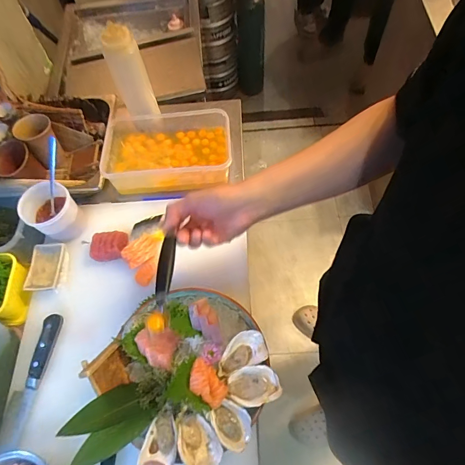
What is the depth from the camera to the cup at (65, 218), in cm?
66.8
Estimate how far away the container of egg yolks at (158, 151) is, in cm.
74.9
